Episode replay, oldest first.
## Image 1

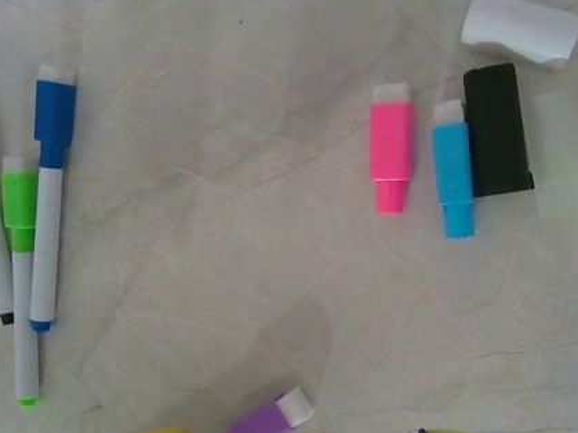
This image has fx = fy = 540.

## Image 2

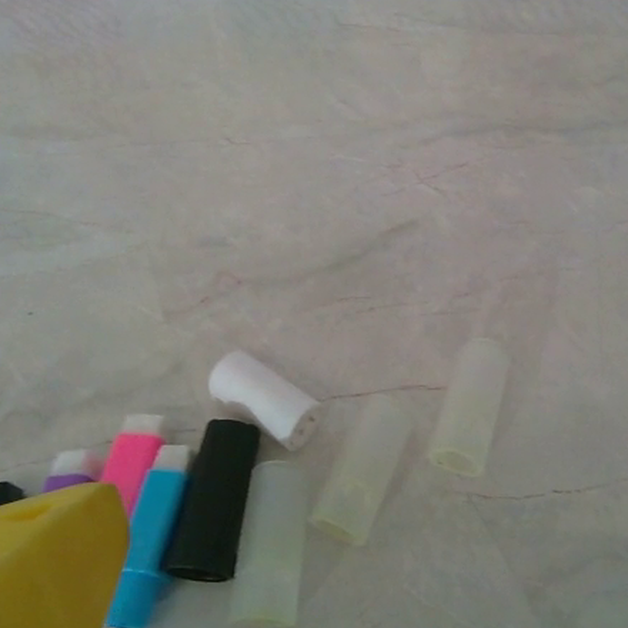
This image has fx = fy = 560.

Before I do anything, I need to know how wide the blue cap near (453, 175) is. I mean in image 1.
10mm
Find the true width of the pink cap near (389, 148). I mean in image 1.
13mm
